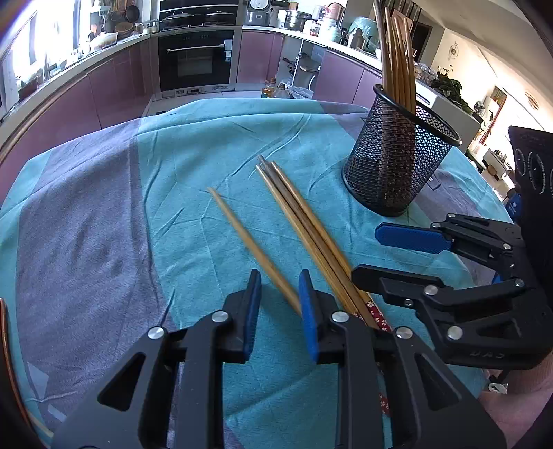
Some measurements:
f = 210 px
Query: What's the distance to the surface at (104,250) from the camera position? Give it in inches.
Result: Around 4.2 in.
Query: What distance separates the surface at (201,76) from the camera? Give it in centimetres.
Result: Around 171.1 cm.
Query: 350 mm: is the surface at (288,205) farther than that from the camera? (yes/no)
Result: No.
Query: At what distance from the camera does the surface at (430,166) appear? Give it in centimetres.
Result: Around 12.9 cm.
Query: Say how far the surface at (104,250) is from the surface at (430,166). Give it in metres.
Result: Around 0.243 m.
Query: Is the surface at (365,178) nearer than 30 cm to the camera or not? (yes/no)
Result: Yes.
